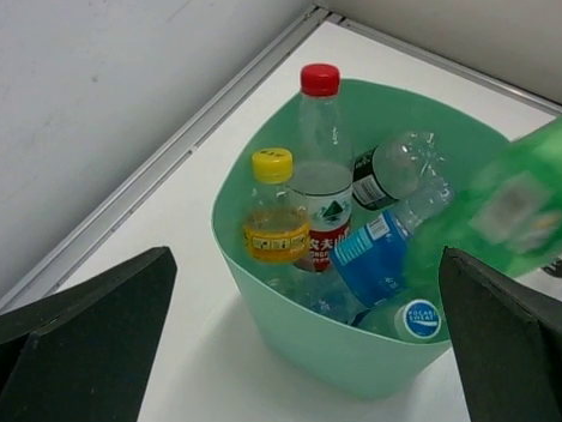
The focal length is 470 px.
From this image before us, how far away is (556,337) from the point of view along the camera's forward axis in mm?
73

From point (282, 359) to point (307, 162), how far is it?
248mm

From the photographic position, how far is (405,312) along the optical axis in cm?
32.5

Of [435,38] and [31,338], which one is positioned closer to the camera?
[31,338]

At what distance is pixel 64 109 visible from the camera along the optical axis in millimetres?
576

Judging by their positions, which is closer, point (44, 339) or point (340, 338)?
point (44, 339)

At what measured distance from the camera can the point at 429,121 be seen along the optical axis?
0.393 metres

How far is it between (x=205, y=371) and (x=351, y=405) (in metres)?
0.166

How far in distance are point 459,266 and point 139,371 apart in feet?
0.297

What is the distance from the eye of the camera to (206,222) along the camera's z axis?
0.639 metres

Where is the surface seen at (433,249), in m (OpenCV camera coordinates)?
(0.085, 0.022, 0.257)

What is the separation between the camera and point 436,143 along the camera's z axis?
39.6cm

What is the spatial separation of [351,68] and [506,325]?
0.750 m

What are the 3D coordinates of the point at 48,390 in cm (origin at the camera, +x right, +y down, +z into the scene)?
(-4.2, 3.2, 8.9)

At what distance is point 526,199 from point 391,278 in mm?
192

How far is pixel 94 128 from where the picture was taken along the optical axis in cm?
62.7

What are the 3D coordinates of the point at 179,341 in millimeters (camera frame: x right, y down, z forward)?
(-116, 149, 555)

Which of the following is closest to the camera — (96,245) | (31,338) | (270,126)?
(31,338)

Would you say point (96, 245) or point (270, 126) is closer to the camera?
point (270, 126)

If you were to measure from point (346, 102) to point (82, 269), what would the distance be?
40.5cm

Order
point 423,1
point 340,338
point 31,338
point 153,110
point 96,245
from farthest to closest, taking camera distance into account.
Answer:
point 423,1
point 153,110
point 96,245
point 340,338
point 31,338

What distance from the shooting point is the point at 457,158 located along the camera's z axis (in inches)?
15.39

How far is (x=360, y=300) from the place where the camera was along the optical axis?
0.405m
